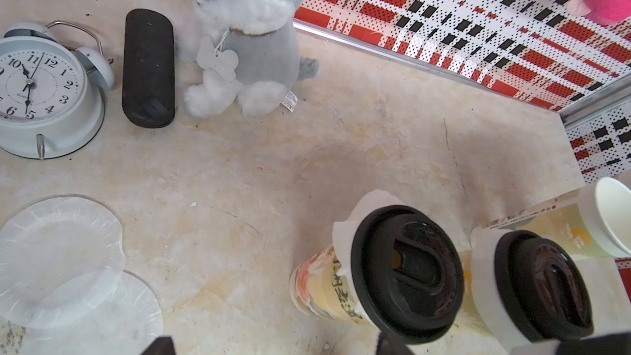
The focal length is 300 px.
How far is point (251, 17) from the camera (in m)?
0.284
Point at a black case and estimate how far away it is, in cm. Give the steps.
Pixel: (148, 69)
Edge pixels: (123, 68), (174, 68)
Size in the image = 174 - 123 = 51 px
Physical size ~ 6.0 cm
Distance from the camera = focal length * physical size / size in the image = 300 * 6.0 / 51 = 35.3 cm
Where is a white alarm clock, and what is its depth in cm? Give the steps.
Pixel: (32, 97)
Edge pixels: (7, 151), (58, 43)
Size in the image = sqrt((58 - 7)**2 + (151 - 43)**2) = 119 px
Physical size ~ 11.8 cm
Distance from the camera = focal length * physical size / size in the image = 300 * 11.8 / 119 = 29.7 cm
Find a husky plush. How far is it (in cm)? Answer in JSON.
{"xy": [249, 14], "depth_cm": 28.1}
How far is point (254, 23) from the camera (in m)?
0.292
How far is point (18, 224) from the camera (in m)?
0.294
